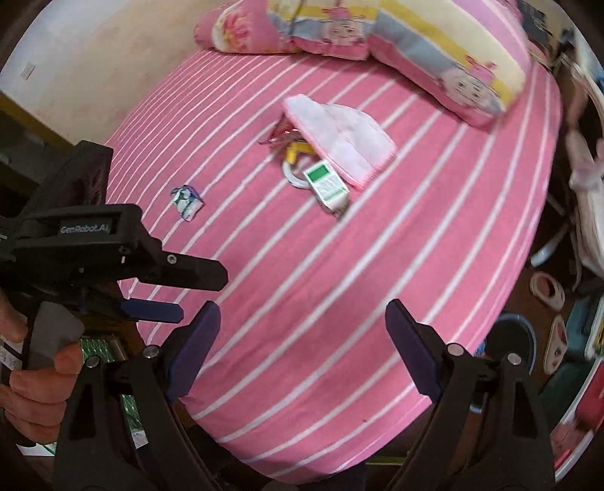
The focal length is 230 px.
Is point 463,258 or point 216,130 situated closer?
point 463,258

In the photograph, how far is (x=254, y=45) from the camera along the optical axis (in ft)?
1.740

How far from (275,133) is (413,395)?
477 mm

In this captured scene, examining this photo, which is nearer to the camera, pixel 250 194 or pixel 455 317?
pixel 455 317

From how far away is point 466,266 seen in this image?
0.937 ft

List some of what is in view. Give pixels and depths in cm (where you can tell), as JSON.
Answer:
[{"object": "pink pouch", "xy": [339, 139], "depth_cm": 34.1}, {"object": "pink striped bed", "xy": [339, 283], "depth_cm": 33.0}, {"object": "blue bin", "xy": [515, 340]}]

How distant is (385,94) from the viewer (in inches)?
15.95

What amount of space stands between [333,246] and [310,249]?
0.035 meters

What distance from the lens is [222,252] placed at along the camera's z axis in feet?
1.280

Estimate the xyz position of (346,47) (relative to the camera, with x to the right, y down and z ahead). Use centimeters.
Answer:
(9.3, -41.8, 36.2)

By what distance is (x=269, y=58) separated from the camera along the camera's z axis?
54.5 cm

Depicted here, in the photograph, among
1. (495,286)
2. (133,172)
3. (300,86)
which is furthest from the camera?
(133,172)

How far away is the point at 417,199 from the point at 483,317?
0.217 meters

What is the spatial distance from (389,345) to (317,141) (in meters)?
0.317

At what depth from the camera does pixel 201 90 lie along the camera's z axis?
588mm

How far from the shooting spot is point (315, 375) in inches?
11.83

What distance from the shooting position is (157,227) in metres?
0.452

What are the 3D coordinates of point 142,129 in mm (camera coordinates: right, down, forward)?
(-587, -418, 634)
